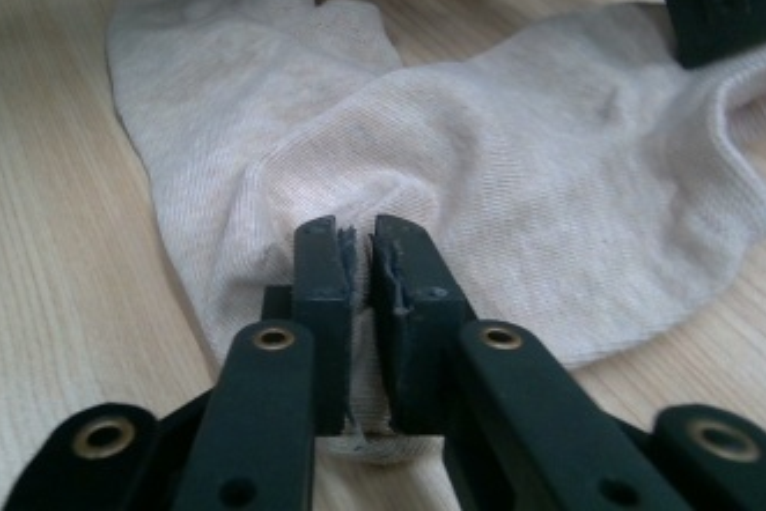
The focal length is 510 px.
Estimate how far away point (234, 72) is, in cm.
15.4
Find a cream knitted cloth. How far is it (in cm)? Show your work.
Location: (549, 146)
Edge pixels: (142, 155), (750, 167)
Span in the image = sqrt((750 - 142)^2 + (167 - 155)^2) = 608 px
Real span: about 14.3 cm
Depth = focal length * real span / span in the image = 510 * 14.3 / 608 = 12.0 cm
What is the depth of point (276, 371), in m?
0.06
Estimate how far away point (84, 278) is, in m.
0.12
